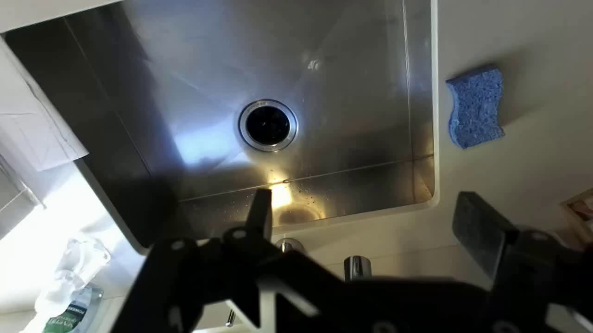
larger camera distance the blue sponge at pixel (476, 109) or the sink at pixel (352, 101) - The sink
